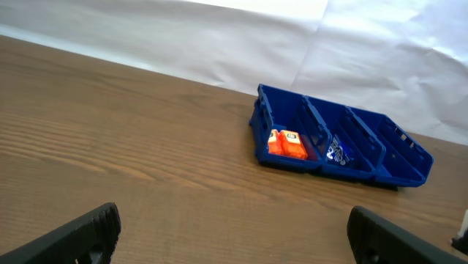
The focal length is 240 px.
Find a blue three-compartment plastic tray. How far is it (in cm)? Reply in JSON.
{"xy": [393, 162], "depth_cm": 46.3}
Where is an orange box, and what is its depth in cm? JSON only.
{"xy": [289, 138], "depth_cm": 41.7}
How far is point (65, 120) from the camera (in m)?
0.366
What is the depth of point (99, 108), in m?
0.413
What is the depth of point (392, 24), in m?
0.530
